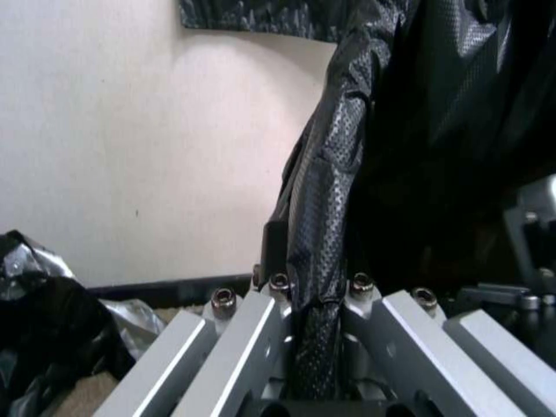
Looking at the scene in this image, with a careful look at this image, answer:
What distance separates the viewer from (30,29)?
1.068 feet

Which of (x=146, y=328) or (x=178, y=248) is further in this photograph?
(x=178, y=248)

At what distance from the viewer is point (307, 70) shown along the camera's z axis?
42.8 centimetres

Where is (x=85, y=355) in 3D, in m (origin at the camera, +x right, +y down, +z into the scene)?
(-0.283, 0.162, 0.410)

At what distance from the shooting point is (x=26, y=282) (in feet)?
1.053

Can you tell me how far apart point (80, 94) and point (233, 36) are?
0.679ft

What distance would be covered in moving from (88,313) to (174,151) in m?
0.201

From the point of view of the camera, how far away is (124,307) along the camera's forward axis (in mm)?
385

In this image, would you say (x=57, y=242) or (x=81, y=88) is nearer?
(x=81, y=88)

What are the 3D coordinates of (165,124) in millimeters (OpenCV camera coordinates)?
(-163, -90, 409)

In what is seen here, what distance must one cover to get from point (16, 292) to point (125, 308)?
116 millimetres

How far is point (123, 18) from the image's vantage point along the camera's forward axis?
0.342 m

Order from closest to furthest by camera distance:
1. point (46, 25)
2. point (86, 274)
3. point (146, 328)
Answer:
point (46, 25), point (146, 328), point (86, 274)

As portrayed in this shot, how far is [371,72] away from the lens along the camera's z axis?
0.376 ft

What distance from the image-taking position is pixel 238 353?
0.242 feet

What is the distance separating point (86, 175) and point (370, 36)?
1.428 feet

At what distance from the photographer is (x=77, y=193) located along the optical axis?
0.418 m

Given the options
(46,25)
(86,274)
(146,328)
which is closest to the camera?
(46,25)

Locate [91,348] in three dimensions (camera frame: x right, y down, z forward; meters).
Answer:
(-0.272, 0.154, 0.408)

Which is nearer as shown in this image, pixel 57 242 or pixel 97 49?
pixel 97 49

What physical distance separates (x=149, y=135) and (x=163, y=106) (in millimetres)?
39

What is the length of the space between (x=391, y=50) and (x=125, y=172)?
411 millimetres

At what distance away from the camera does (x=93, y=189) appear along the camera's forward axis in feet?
1.385
